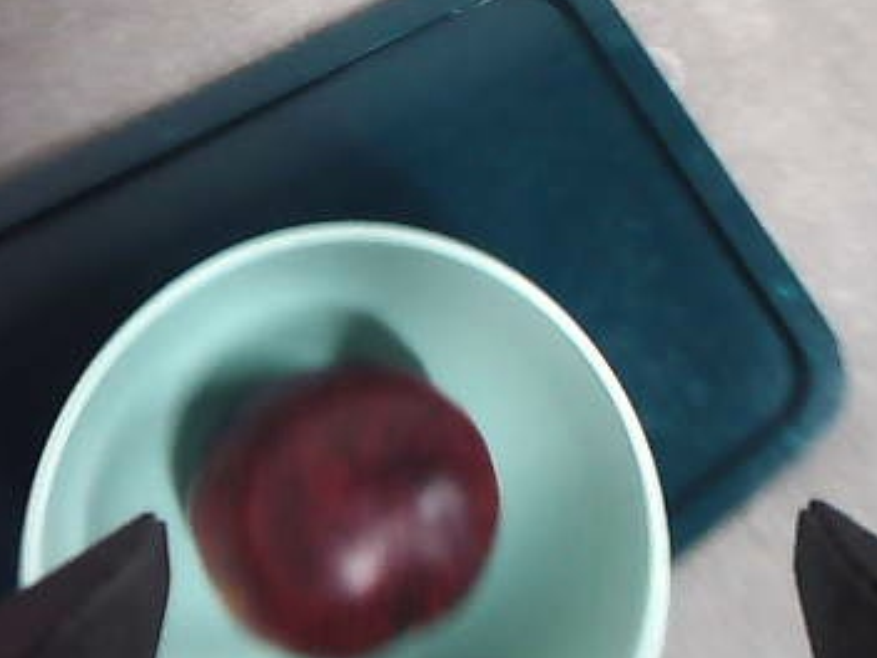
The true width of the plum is 0.06 meters.
